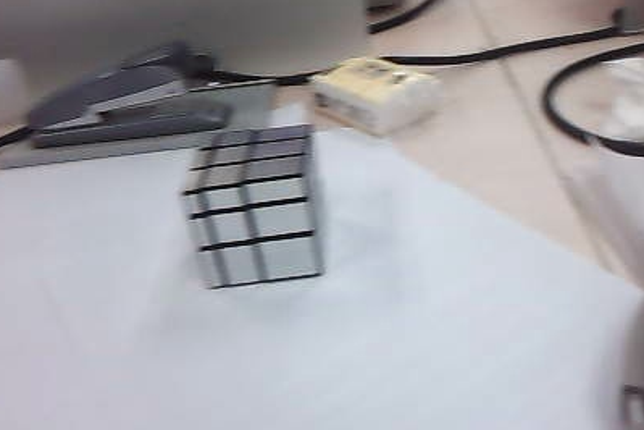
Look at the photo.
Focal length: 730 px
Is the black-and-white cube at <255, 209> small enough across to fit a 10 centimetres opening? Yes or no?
yes
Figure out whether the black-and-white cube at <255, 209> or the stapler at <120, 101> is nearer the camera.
the black-and-white cube
